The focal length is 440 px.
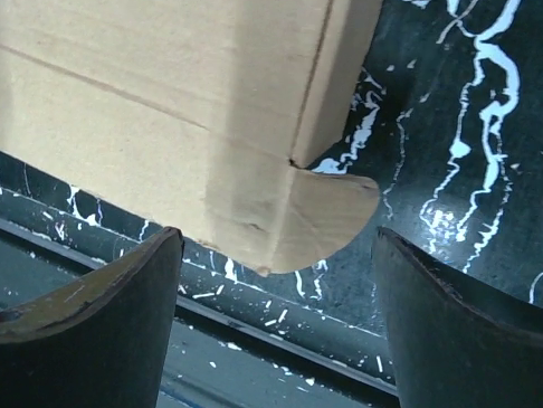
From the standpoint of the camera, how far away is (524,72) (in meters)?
0.16

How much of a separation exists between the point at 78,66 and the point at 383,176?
135 millimetres

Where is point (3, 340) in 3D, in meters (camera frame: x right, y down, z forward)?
(-0.035, 0.018, 0.059)

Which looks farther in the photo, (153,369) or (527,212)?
(527,212)

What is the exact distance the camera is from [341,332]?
0.25m

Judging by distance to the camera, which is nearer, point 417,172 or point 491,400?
point 491,400

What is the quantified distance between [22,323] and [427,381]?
81 millimetres

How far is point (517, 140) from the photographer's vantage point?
0.16 metres

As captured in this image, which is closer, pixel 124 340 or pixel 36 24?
pixel 124 340

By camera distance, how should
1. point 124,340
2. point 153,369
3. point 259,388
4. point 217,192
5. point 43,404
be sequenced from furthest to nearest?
point 259,388 → point 217,192 → point 153,369 → point 124,340 → point 43,404

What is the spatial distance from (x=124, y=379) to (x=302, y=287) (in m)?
0.14

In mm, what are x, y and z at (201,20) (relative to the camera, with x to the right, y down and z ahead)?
(-24, -62, 146)

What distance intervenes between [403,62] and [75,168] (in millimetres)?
148

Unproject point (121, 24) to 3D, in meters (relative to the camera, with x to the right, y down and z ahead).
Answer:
(-0.056, -0.067, 0.160)

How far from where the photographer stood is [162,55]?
15.7 centimetres

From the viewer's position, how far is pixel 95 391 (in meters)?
0.08

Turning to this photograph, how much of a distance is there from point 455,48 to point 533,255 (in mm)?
90

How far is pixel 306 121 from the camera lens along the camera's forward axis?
0.464 feet

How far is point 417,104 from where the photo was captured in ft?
0.57

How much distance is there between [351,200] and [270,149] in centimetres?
3.7

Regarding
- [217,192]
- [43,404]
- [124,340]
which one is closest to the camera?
[43,404]

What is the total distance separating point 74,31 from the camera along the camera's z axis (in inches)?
6.72

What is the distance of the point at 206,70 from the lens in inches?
5.98
